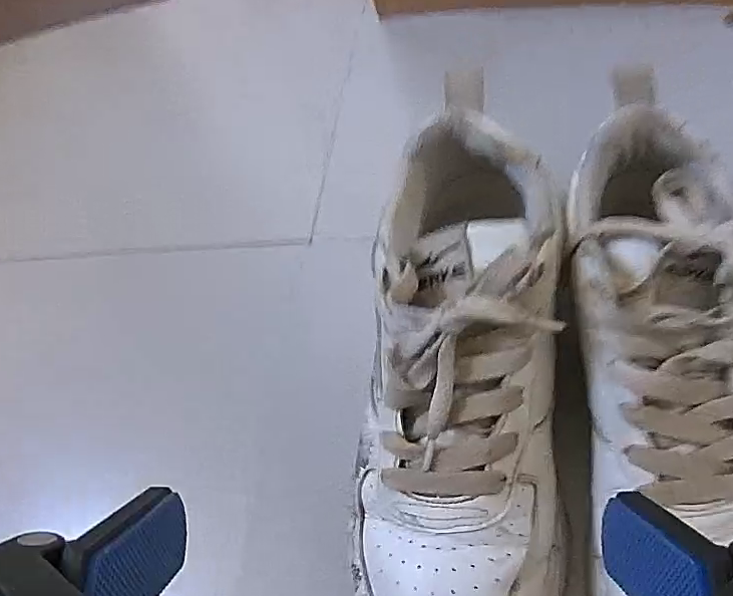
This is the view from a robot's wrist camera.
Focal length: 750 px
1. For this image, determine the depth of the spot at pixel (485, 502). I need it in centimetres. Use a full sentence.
From the viewpoint of this photo, the spot at pixel (485, 502) is 30.3 centimeters away.
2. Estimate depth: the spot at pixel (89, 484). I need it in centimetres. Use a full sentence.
The distance from the camera to the spot at pixel (89, 484) comes out to 43.2 centimeters.
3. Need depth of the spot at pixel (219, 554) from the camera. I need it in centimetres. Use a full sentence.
The distance between the lens and the spot at pixel (219, 554) is 38.8 centimeters.
